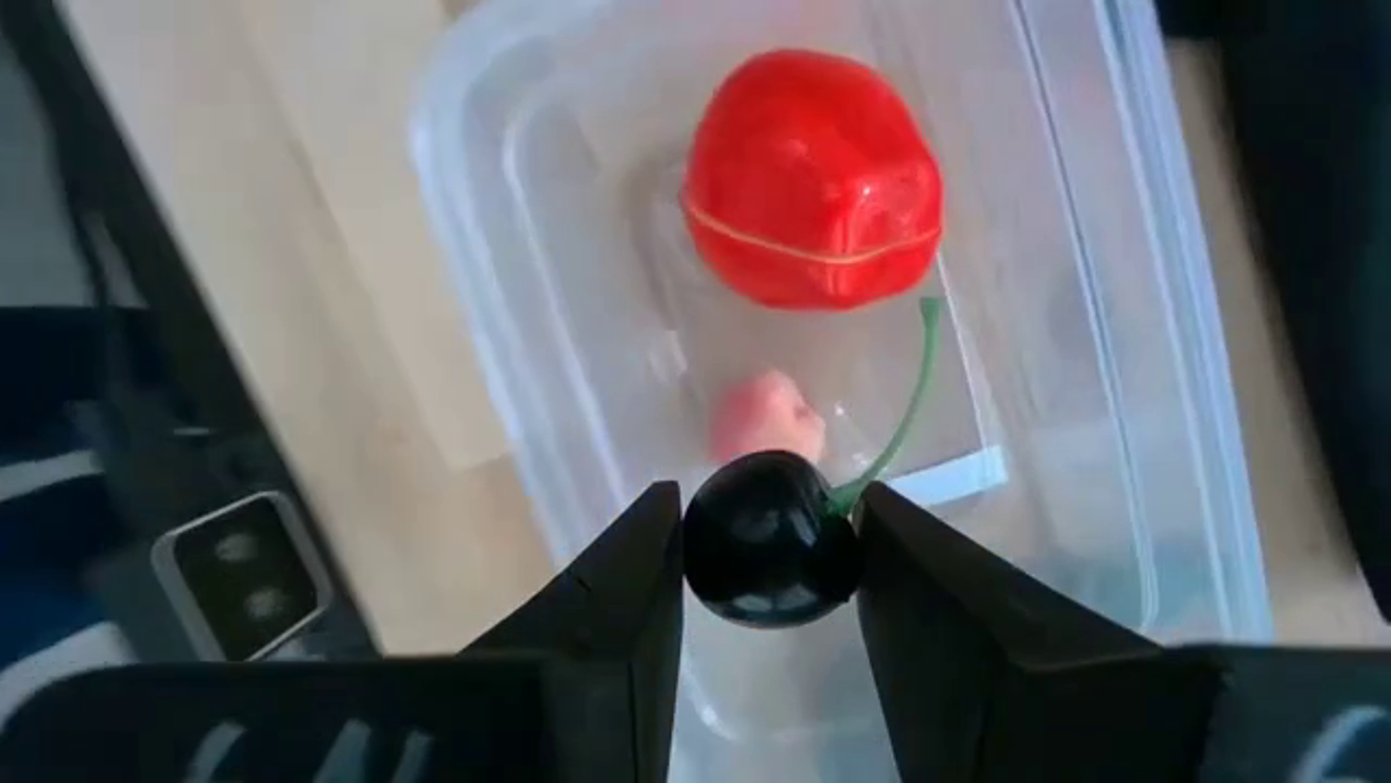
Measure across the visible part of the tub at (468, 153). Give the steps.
True size ~ 21.5 cm
Edges: (470, 320), (1218, 320)
Size in pixels = 1218 - 470 = 748 px
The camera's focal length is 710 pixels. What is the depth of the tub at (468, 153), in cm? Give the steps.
Depth = focal length * true size / size in pixels = 710 * 21.5 / 748 = 20.4 cm
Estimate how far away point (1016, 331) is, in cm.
20.2
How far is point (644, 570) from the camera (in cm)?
7.5
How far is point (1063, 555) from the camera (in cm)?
21.3
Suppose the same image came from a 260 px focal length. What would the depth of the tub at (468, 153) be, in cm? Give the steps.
Depth = focal length * true size / size in pixels = 260 * 21.5 / 748 = 7.5 cm
